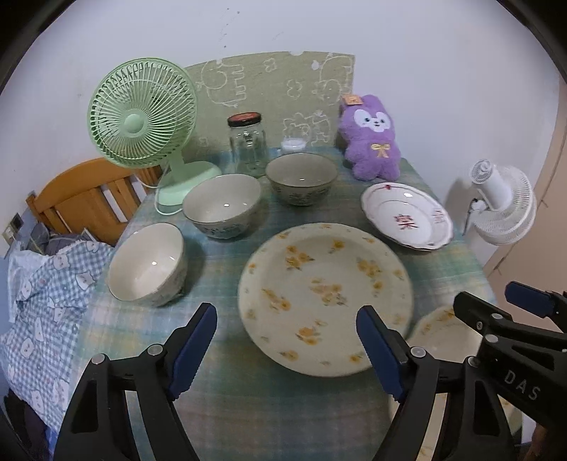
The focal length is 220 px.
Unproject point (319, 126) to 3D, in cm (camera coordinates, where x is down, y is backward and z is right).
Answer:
(-31.3, -49.6, 8.7)

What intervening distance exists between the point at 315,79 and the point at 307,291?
18.63 inches

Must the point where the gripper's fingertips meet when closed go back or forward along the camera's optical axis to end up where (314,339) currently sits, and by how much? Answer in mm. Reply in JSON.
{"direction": "forward", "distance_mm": 88}

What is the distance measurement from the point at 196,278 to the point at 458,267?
0.419 metres

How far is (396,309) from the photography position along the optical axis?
21.3cm

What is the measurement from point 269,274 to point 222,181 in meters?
0.188

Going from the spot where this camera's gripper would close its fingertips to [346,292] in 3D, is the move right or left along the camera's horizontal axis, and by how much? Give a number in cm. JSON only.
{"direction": "right", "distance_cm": 7.6}

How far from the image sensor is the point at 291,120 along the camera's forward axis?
0.484 metres

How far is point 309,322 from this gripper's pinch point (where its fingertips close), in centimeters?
12.3

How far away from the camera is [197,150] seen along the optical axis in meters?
0.529

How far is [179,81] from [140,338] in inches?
15.08

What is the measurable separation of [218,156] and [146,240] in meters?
0.366

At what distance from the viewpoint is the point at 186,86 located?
246 millimetres

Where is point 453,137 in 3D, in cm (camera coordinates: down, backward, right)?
(-34.6, -46.9, 52.9)

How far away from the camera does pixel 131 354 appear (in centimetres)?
21.3

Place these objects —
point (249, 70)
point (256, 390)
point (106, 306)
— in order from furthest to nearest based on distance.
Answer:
point (249, 70), point (106, 306), point (256, 390)

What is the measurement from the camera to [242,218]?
0.286 meters

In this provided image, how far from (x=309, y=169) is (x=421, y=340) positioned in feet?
1.096

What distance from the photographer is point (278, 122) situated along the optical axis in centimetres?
48.9

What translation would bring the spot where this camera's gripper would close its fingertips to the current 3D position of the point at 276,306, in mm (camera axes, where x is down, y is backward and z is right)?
(34, -118, -11)

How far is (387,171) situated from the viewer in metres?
0.423

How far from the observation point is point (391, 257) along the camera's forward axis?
0.262 meters

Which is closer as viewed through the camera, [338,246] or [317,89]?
[338,246]

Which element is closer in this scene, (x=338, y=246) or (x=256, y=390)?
(x=256, y=390)

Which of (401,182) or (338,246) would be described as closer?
(338,246)

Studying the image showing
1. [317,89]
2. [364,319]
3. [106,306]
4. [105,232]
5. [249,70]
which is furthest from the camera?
[105,232]

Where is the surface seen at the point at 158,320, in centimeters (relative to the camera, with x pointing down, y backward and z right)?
(10.0, -25.0, -17.5)
